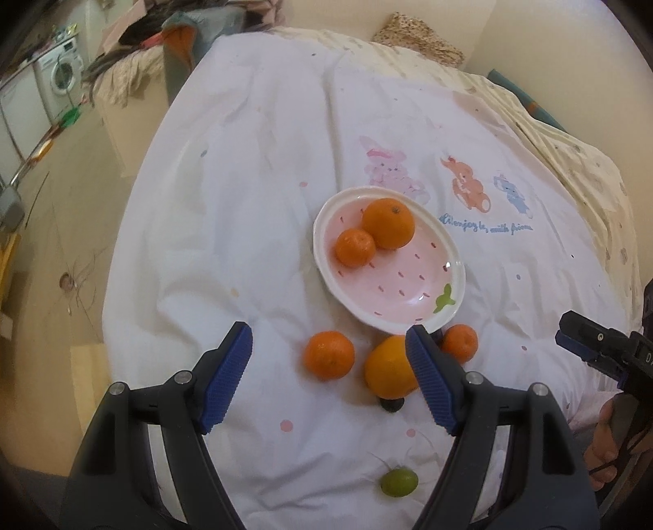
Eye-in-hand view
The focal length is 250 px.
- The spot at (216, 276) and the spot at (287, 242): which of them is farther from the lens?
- the spot at (287, 242)
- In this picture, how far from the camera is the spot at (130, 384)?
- 15.7 centimetres
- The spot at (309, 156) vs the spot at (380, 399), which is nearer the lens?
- the spot at (380, 399)
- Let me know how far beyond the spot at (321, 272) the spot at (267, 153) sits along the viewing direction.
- 8.4 centimetres
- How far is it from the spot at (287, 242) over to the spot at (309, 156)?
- 15.5 centimetres
